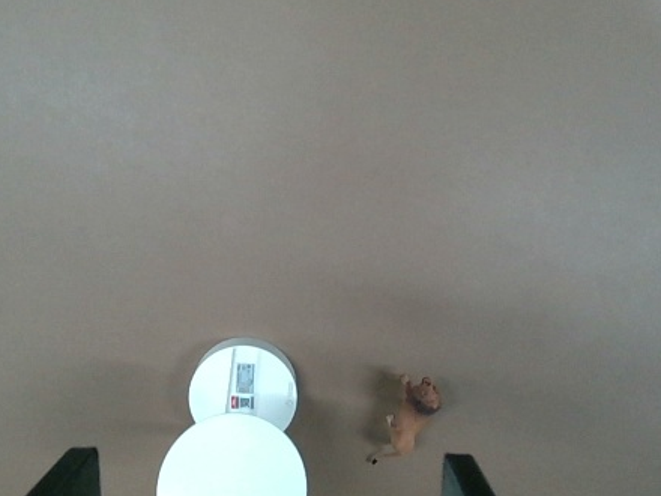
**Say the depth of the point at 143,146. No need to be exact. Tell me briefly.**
623 mm or so.

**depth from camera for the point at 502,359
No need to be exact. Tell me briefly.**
Approximately 685 mm.

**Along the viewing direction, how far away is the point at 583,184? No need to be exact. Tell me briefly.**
Maybe 674 mm.

